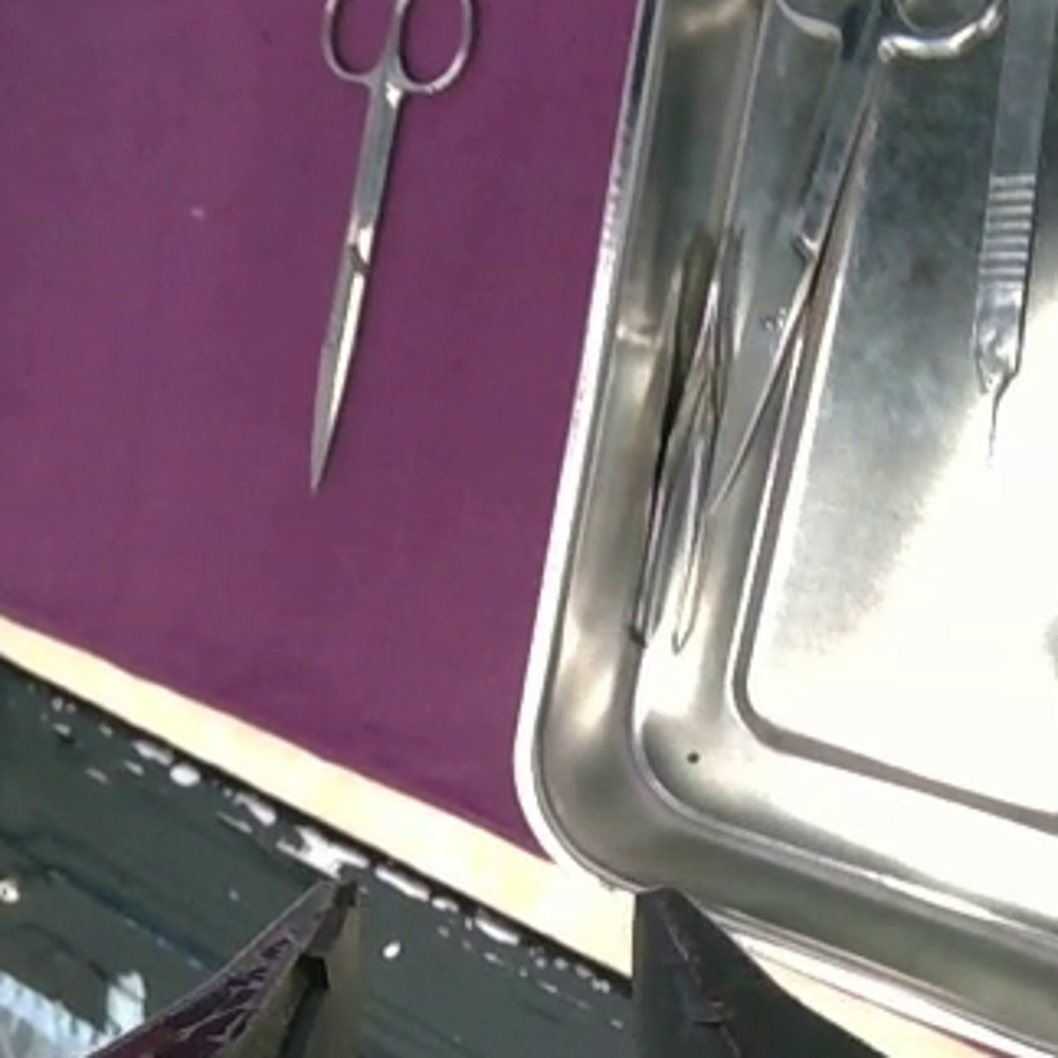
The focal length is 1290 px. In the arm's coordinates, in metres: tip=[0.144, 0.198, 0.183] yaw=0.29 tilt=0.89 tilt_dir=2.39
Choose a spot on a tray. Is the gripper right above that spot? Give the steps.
Tray: pixel (892, 735)
Going straight down, the gripper lands at: (906, 723)
Error right in the picture: about -0.003 m
Error up in the picture: about -0.003 m
Picture right, in the arm's axes = (cos(yaw), sin(yaw)) = (cos(0.29), sin(0.29)) = (0.958, 0.286)
Picture up, in the arm's axes = (-sin(yaw), cos(yaw)) = (-0.286, 0.958)
Move = error right * picture right + error up * picture up = -0.003 * (0.958, 0.286) + (-0.003) * (-0.286, 0.958) = (-0.002, -0.004) m
New position = tip + move = (0.144, 0.198) + (-0.002, -0.004) = (0.142, 0.194) m
Distance to move = sqrt((-0.002)^2 + (-0.004)^2) = 0.004 m
Lined up (within 0.02 m)? 0.004 < 0.02, so yes
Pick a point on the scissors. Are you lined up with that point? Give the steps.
Scissors: pixel (388, 80)
Going straight down, the gripper lands at: (906, 723)
Error right in the picture: about -0.142 m
Error up in the picture: about 0.161 m
Picture right, in the arm's axes = (cos(yaw), sin(yaw)) = (cos(0.29), sin(0.29)) = (0.958, 0.286)
Picture up, in the arm's axes = (-sin(yaw), cos(yaw)) = (-0.286, 0.958)
Move = error right * picture right + error up * picture up = -0.142 * (0.958, 0.286) + 0.161 * (-0.286, 0.958) = (-0.182, 0.114) m
New position = tip + move = (0.144, 0.198) + (-0.182, 0.114) = (-0.038, 0.312) m
Distance to move = sqrt((-0.182)^2 + 0.114^2) = 0.215 m
Lined up (within 0.02 m)? 0.215 >= 0.02, so no
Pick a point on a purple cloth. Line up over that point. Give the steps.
Purple cloth: pixel (67, 145)
Going straight down, the gripper lands at: (906, 723)
Error right in the picture: about -0.271 m
Error up in the picture: about 0.164 m
Picture right, in the arm's axes = (cos(yaw), sin(yaw)) = (cos(0.29), sin(0.29)) = (0.958, 0.286)
Picture up, in the arm's axes = (-sin(yaw), cos(yaw)) = (-0.286, 0.958)
Move = error right * picture right + error up * picture up = -0.271 * (0.958, 0.286) + 0.164 * (-0.286, 0.958) = (-0.307, 0.080) m
New position = tip + move = (0.144, 0.198) + (-0.307, 0.080) = (-0.163, 0.278) m
Distance to move = sqrt((-0.307)^2 + 0.080^2) = 0.317 m
Lined up before the move (within 0.02 m)? 0.317 >= 0.02, so no
